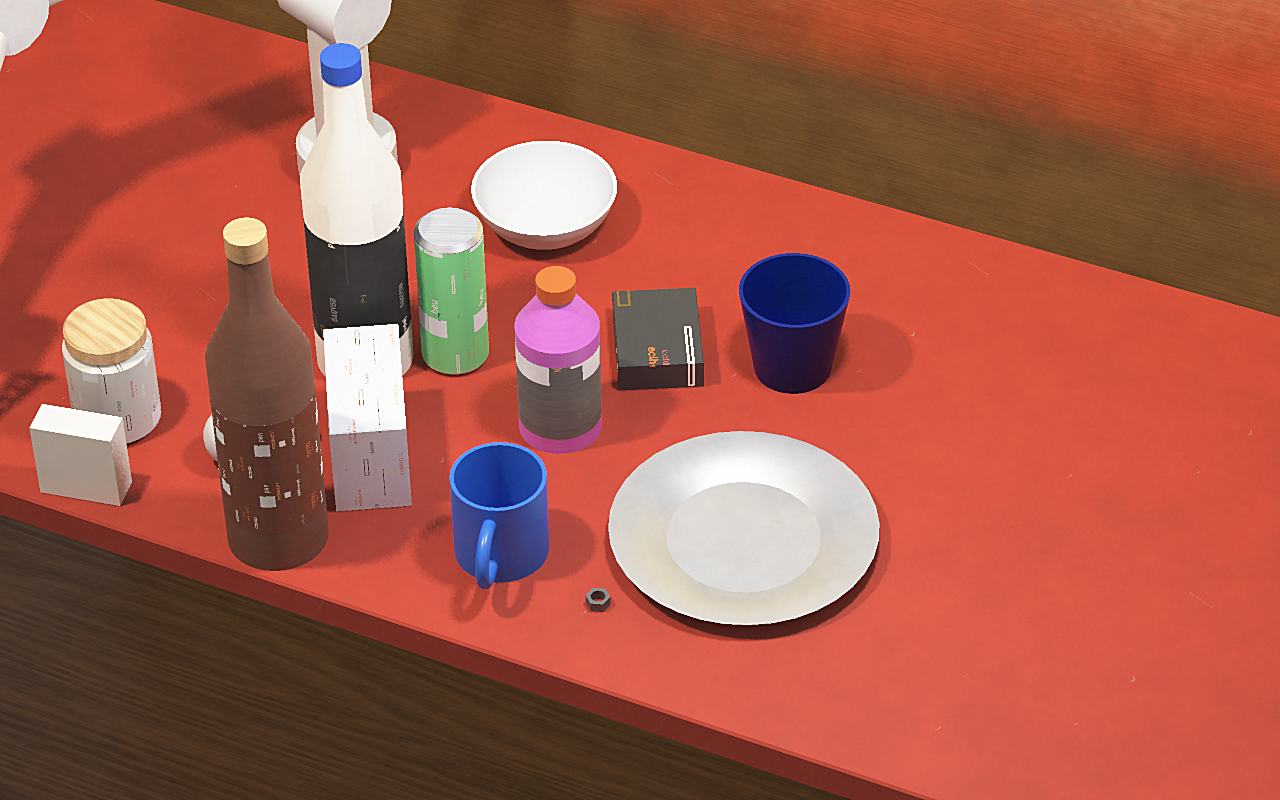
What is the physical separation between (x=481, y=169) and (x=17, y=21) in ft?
1.337

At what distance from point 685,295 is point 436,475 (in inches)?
10.23

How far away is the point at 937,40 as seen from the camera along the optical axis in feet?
9.901

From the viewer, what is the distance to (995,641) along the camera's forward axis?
8.797 feet

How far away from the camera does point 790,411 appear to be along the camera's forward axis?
285.8 cm

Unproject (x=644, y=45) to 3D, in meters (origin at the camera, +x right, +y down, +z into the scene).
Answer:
(0.004, -0.304, 3.159)

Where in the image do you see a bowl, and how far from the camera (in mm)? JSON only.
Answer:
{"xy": [544, 193], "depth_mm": 3040}

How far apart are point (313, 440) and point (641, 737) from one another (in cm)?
111.3

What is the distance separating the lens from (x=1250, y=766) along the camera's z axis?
259.3 centimetres

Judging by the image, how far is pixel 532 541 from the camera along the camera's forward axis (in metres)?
2.713

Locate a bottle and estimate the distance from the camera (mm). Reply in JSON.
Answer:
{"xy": [264, 415], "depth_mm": 2629}

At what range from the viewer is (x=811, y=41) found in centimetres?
307.6

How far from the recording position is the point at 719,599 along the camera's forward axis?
2.700m

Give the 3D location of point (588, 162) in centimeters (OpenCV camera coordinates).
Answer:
(-4.2, -19.5, 302.7)

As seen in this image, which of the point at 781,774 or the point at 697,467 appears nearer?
the point at 781,774

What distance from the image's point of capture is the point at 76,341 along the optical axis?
277.6 centimetres

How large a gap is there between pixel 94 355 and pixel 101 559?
116.8 cm

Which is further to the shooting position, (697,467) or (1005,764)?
(697,467)
